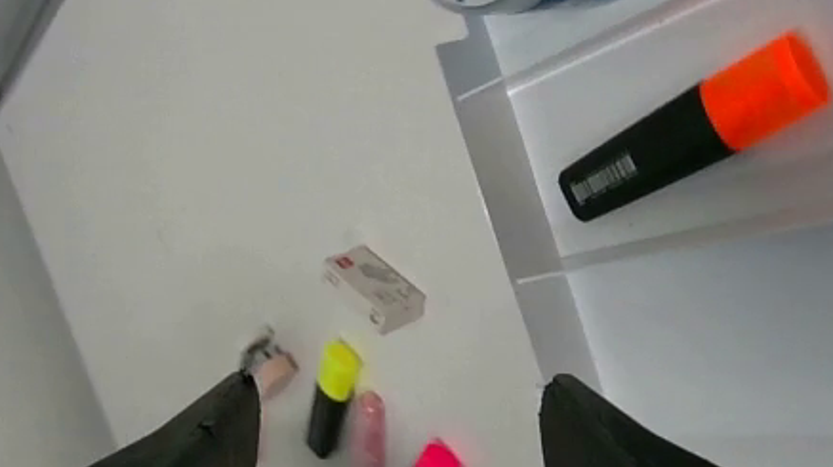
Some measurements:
Panning which way, left or right, would carry the orange stub out of view before it ever reaches the centre?
left
If I flick the orange stub sideways toward whichever left-or-right border of the image is farthest, does it go right or left?
left
